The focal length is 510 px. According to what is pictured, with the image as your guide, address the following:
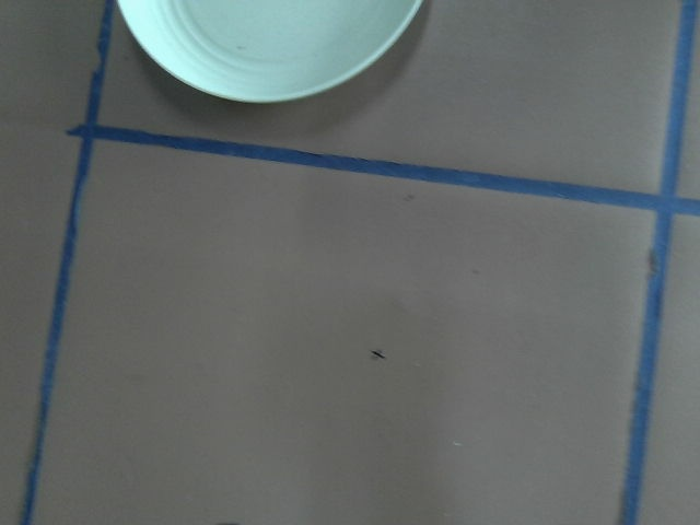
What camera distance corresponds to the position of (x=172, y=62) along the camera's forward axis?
1.137ft

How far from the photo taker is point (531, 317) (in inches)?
12.94

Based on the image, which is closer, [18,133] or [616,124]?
[616,124]

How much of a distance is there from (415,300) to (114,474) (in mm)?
249

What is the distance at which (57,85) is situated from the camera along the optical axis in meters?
0.39

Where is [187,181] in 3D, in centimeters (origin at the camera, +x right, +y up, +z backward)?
(-11.9, 5.8, -36.7)

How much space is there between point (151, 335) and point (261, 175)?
0.14m

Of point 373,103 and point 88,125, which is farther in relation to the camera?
point 88,125

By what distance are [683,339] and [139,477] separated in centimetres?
37.6

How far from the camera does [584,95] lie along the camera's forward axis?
0.33 metres

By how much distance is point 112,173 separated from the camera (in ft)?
1.23

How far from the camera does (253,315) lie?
0.35 m

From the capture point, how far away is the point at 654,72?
325mm

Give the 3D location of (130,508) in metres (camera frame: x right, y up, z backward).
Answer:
(-0.158, -0.177, -0.360)

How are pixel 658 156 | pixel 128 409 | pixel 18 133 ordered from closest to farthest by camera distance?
pixel 658 156 < pixel 128 409 < pixel 18 133

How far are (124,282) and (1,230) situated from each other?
0.11 m

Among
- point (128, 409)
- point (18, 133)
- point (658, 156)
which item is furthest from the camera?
point (18, 133)

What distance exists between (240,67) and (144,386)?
0.779 feet

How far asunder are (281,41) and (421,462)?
304 millimetres

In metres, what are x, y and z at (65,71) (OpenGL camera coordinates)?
(-0.219, 0.145, -0.386)

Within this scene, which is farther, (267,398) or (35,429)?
(35,429)

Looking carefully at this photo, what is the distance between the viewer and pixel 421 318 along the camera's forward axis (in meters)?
0.34

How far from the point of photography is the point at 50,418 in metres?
0.37
